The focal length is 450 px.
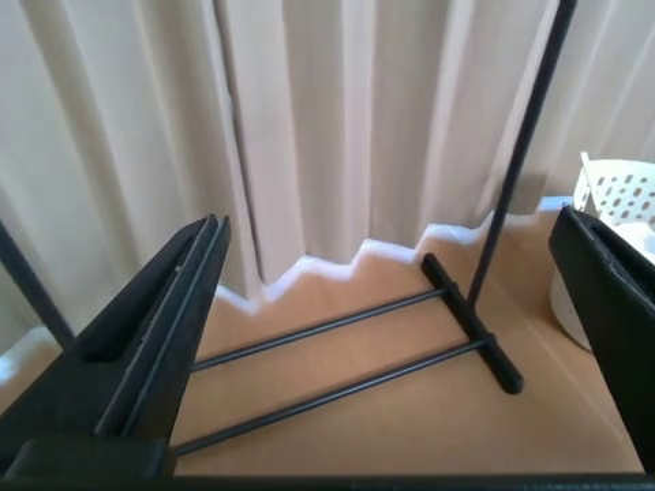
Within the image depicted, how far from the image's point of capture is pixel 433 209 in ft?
4.09

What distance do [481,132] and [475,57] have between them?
0.19 metres

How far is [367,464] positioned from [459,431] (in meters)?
0.19

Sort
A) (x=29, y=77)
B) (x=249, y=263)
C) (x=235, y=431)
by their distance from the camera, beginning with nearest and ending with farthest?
(x=29, y=77)
(x=235, y=431)
(x=249, y=263)

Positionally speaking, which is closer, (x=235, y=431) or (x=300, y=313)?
(x=235, y=431)

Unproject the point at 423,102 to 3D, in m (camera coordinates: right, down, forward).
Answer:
(0.204, -0.301, 0.929)

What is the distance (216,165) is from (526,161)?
33.06 inches

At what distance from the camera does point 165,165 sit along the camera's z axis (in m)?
0.85

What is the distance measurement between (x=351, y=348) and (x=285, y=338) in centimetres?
14.9

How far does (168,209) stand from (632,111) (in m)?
1.26

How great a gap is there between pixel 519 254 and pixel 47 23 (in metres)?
1.15

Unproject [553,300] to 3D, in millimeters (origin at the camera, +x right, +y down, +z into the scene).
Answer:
(555, 135, 1059)

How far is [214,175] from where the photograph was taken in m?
0.86

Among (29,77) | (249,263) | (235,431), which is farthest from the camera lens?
(249,263)

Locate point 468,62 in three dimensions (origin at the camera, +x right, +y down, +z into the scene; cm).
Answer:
(31.2, -40.5, 96.2)

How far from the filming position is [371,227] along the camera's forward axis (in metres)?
1.21

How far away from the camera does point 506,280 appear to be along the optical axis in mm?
1154

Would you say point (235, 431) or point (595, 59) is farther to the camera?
point (595, 59)

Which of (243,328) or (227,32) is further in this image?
(243,328)

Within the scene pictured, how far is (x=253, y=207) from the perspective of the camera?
92.9 cm

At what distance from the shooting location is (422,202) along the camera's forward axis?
1.12 m

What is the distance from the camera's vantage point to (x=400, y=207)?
3.744ft

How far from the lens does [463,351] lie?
0.98 metres
